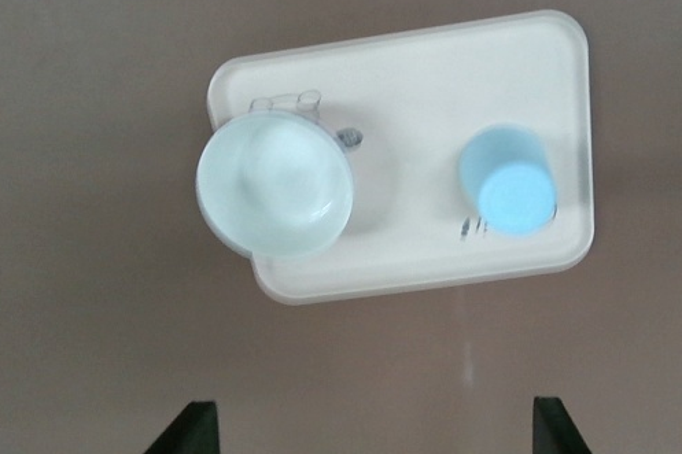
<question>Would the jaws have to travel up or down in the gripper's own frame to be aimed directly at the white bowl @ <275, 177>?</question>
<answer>It's up.</answer>
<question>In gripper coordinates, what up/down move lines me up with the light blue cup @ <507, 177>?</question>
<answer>It's 0.065 m up.</answer>
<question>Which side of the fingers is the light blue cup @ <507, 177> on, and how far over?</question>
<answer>Around 0.075 m right.</answer>
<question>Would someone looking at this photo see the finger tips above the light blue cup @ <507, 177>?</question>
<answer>No.</answer>
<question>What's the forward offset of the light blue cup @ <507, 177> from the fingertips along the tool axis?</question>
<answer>Roughly 0.207 m ahead of the tips.</answer>
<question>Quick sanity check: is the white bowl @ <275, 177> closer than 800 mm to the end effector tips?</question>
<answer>yes</answer>
